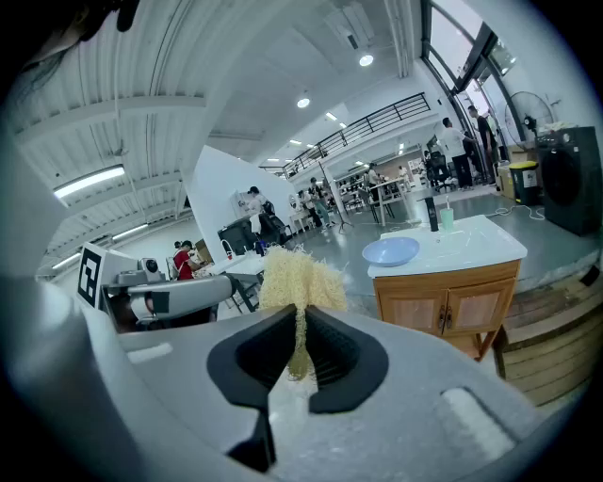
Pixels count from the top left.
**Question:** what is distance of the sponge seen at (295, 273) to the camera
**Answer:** Approx. 0.111 metres

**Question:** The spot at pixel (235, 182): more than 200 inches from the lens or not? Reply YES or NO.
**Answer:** NO

